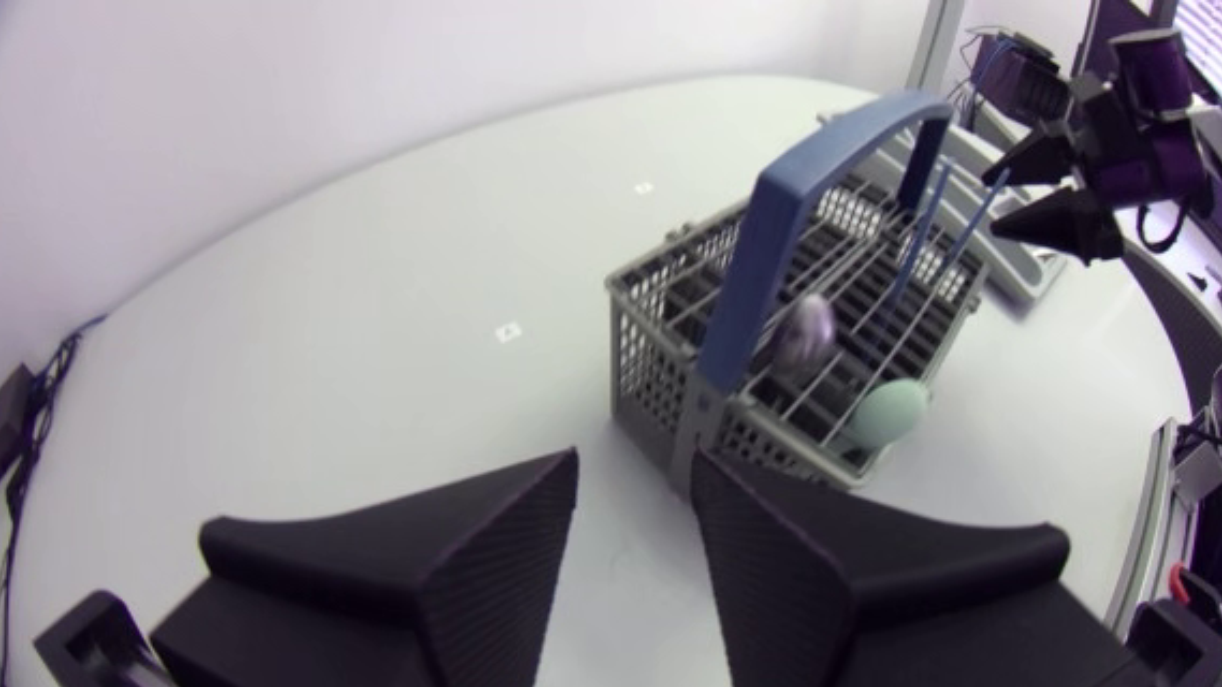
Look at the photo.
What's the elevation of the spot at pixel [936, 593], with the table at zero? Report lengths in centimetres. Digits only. 23.4
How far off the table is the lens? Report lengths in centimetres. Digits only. 27.6
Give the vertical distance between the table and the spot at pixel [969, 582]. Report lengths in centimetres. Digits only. 23.5
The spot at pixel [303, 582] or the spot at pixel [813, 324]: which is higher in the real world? spot at pixel [303, 582]
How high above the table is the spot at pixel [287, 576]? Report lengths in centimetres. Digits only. 23.1
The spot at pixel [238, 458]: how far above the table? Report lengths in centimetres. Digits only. 0.0
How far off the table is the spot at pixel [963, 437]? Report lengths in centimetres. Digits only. 0.0
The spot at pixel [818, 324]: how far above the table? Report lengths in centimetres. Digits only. 11.9
